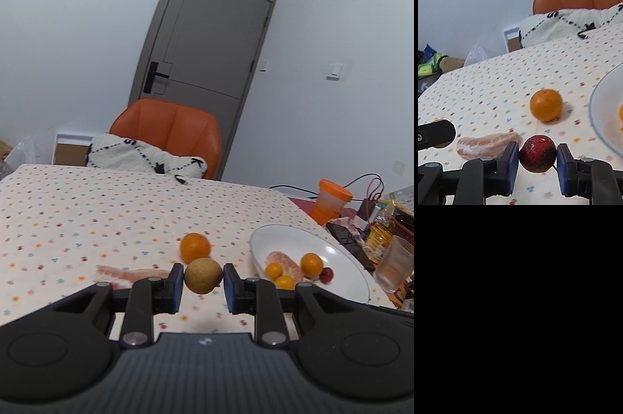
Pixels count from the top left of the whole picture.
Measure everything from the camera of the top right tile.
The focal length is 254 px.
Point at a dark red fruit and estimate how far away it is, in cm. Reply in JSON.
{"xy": [537, 153], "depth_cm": 12.6}
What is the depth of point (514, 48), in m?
1.797
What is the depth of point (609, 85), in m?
0.281
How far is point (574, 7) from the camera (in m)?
0.993
